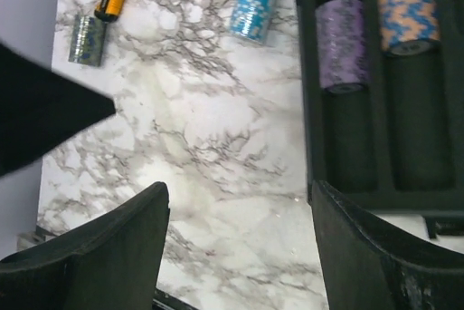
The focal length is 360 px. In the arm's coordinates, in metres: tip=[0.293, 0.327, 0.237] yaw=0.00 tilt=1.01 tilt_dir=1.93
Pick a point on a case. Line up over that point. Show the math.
Case: pixel (440, 134)
Going straight down, the gripper lands at: (347, 174)
Gap right in the image ≈ 0.070 m
Gap up in the image ≈ 0.031 m
Image right, in the arm's axes = (cos(yaw), sin(yaw)) = (cos(0.00), sin(0.00)) = (1.000, 0.000)
Image up, in the arm's axes = (-sin(yaw), cos(yaw)) = (0.000, 1.000)
Move = gap right × image right + gap up × image up = 0.070 × (1.000, 0.000) + 0.031 × (0.000, 1.000) = (0.070, 0.031) m
New position = tip + move = (0.293, 0.327) + (0.070, 0.031) = (0.363, 0.358) m
Length of the move = √(0.070² + 0.031²) = 0.077 m
Lined up to begin with (within 0.02 m)? 0.077 ≥ 0.02, so no
